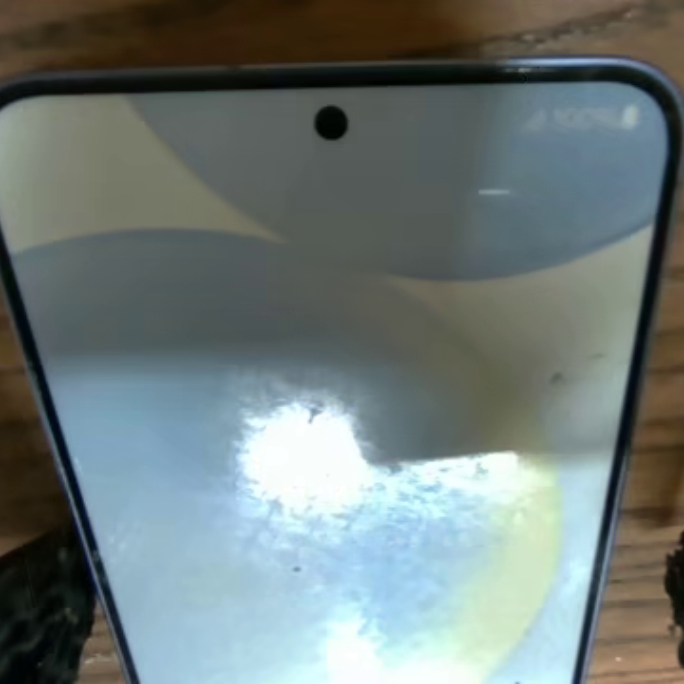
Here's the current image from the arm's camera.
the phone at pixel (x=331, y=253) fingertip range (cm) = 5.1
